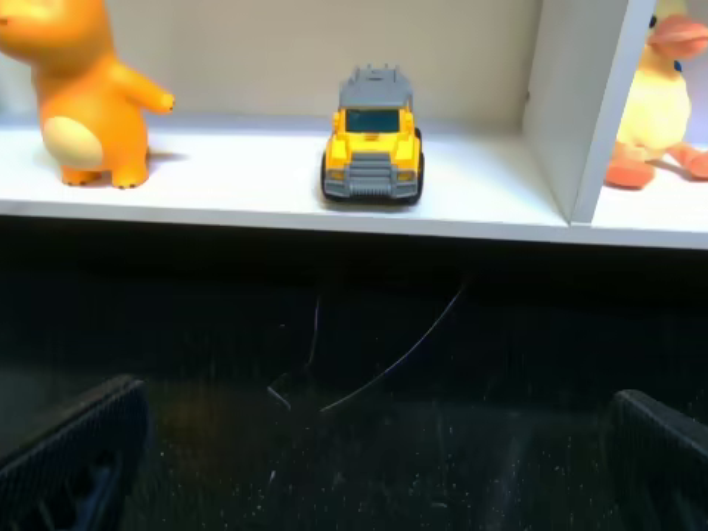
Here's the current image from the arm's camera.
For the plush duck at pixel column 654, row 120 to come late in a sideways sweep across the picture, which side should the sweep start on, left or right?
left
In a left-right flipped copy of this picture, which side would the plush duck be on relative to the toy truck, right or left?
left
